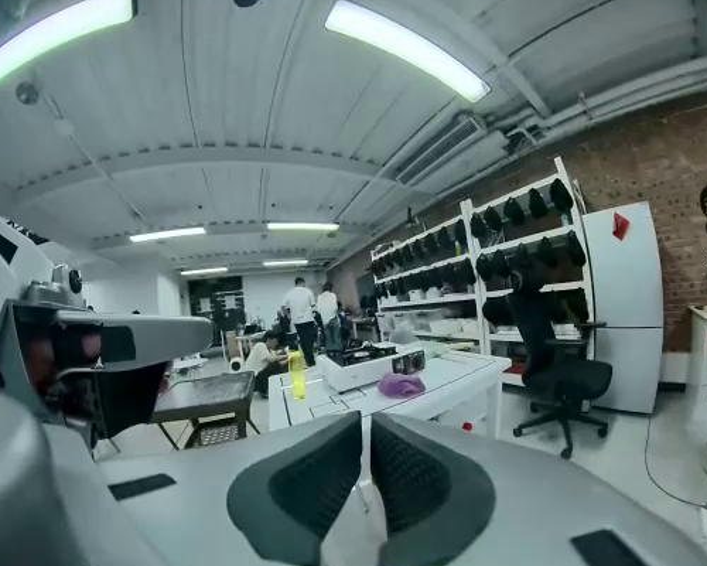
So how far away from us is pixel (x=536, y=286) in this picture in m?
1.26 m
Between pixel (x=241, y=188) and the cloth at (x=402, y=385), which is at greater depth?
pixel (x=241, y=188)
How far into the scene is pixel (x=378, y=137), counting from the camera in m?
2.27 m
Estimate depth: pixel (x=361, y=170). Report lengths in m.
2.68 m
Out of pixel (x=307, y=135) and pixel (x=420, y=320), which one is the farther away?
pixel (x=420, y=320)
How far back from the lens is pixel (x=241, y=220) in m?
3.83 m
